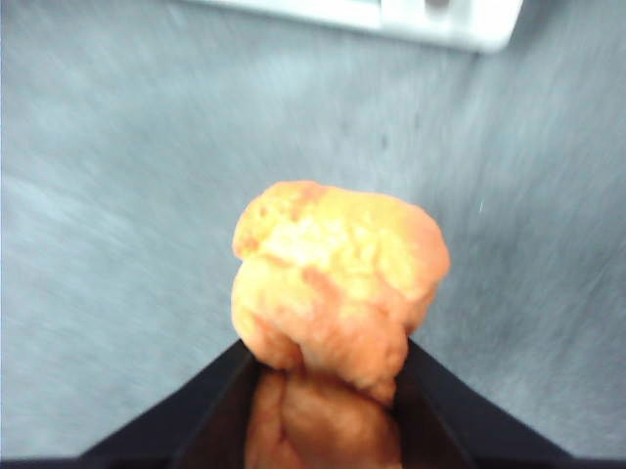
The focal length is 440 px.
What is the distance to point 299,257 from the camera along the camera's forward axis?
9.7cm

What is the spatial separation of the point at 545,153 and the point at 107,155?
0.256 m

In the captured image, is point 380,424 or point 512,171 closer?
point 380,424

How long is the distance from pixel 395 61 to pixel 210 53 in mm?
119

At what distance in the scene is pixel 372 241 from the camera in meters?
0.097

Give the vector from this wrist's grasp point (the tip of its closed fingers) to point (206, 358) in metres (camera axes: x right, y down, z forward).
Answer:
(-0.061, 0.036, 0.110)

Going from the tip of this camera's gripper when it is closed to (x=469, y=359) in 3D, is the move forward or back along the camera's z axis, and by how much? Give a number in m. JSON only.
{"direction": "forward", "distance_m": 0.087}

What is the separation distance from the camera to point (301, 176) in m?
0.253

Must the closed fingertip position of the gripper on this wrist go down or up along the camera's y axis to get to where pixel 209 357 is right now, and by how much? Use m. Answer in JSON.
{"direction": "down", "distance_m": 0.036}

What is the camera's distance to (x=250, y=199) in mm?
254

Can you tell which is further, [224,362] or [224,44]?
[224,44]

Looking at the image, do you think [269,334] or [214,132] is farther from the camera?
[214,132]

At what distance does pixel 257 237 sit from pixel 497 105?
19.2cm

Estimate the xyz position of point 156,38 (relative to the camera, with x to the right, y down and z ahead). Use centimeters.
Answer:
(-11.0, -13.1, 29.8)

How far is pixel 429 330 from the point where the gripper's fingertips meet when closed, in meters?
0.109

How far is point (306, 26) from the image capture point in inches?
10.93

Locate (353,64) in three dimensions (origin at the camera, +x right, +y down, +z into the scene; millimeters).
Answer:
(20, -101, 265)

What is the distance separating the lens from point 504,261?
0.219 meters

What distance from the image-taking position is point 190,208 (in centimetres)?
25.9

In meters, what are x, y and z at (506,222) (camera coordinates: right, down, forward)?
(0.094, -0.005, 0.224)

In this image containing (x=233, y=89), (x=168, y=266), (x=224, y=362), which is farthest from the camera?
(x=233, y=89)

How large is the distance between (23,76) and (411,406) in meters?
0.348

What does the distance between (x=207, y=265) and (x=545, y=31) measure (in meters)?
0.230

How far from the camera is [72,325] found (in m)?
0.252

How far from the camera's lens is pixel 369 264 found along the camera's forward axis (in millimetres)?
96

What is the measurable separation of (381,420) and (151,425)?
0.150ft

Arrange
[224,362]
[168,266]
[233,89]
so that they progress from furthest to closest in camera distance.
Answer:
[233,89] > [168,266] > [224,362]
